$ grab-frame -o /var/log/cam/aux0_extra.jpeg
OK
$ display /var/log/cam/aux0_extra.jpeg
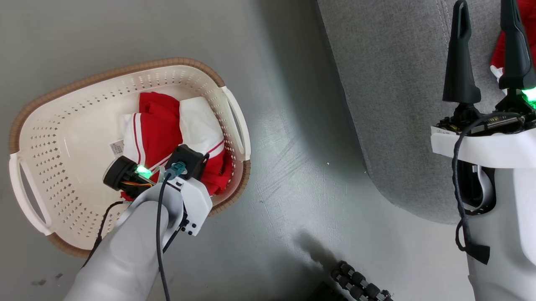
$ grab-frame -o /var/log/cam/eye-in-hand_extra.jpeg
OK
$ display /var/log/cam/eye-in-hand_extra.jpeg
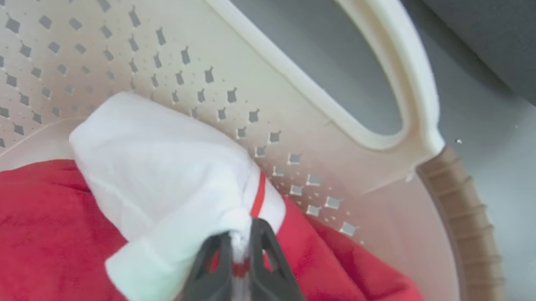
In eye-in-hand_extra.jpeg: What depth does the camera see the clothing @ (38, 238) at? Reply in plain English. About 169 mm.
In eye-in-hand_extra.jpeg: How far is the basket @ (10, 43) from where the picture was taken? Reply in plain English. Approximately 166 mm.
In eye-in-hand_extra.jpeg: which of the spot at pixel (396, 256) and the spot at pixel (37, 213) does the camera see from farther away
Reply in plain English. the spot at pixel (37, 213)
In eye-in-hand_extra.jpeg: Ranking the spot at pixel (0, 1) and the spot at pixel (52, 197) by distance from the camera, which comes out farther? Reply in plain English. The farther one is the spot at pixel (52, 197).
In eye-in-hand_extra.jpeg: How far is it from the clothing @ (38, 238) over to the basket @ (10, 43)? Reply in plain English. My estimate is 101 mm.
